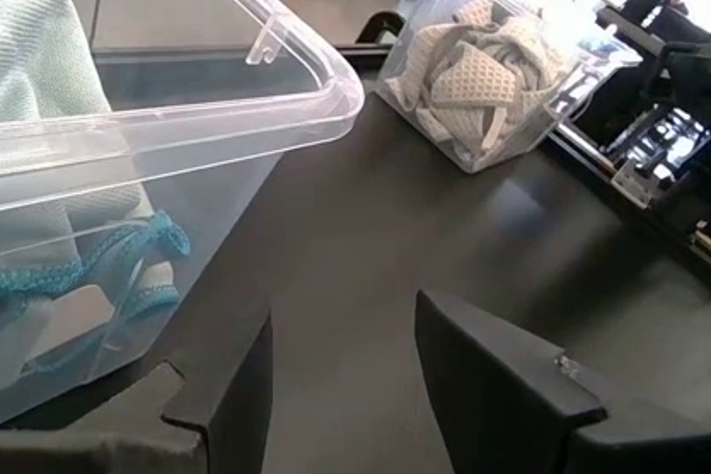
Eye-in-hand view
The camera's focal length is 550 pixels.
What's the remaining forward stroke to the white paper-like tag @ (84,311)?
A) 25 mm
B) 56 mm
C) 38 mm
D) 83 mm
B
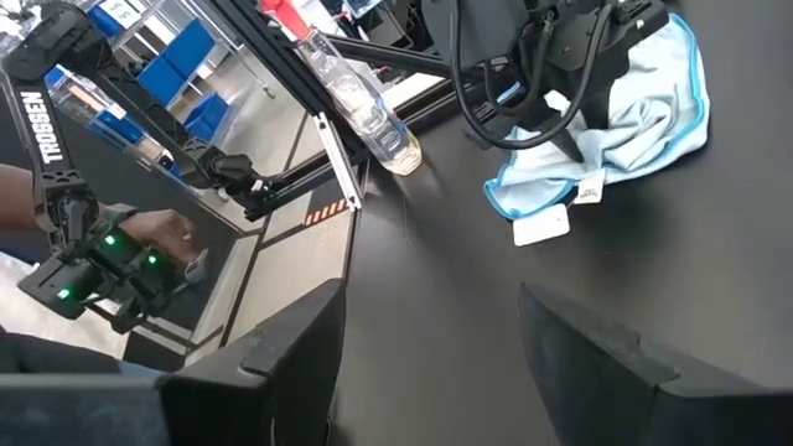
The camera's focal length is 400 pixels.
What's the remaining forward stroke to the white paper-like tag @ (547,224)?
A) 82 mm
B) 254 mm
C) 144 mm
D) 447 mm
B
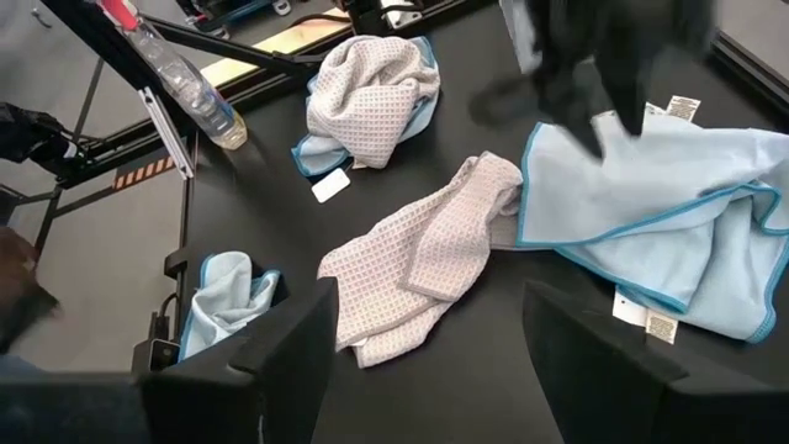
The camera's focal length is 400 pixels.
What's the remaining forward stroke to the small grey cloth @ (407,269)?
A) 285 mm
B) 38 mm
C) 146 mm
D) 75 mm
A
